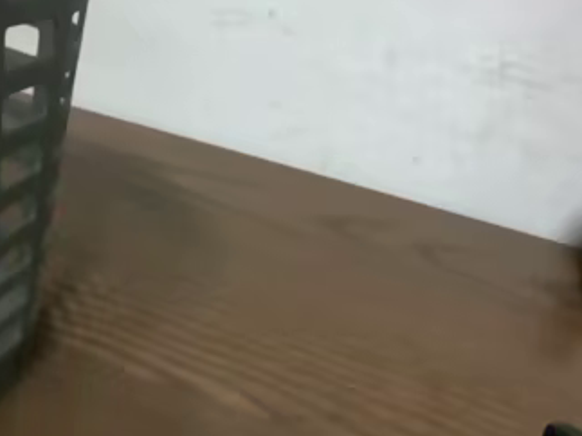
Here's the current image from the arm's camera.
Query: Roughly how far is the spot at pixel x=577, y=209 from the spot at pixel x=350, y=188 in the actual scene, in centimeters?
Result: My estimate is 22.2 centimetres.
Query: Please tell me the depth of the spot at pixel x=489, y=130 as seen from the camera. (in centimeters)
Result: 57.6 centimetres, roughly.
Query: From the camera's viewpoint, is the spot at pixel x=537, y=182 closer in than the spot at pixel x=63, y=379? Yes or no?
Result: No.
